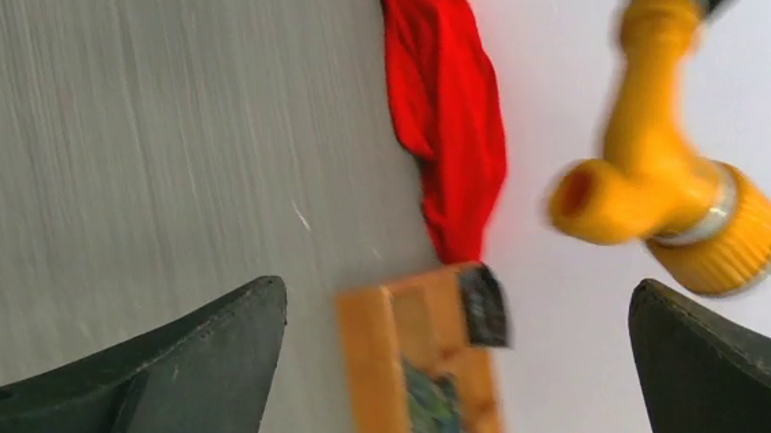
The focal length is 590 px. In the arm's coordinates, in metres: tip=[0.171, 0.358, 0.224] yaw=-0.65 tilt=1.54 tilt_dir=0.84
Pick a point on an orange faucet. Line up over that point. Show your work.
Orange faucet: pixel (652, 194)
Spot straight below the gripper: left of the picture
Gap right in the picture ≈ 0.013 m
Gap up in the picture ≈ 0.025 m
Picture right, in the arm's axes = (cos(yaw), sin(yaw)) = (cos(-0.65), sin(-0.65)) = (0.796, -0.605)
Picture up, in the arm's axes = (-sin(yaw), cos(yaw)) = (0.605, 0.796)
Move = gap right · picture right + gap up · picture up = 0.013 · (0.796, -0.605) + 0.025 · (0.605, 0.796) = (0.025, 0.012) m
Target = tip + move = (0.171, 0.358) + (0.025, 0.012) = (0.196, 0.370) m
Length of the move = √(0.025² + 0.012²) = 0.028 m
Lined up to begin with (within 0.02 m)? 0.028 ≥ 0.02, so no
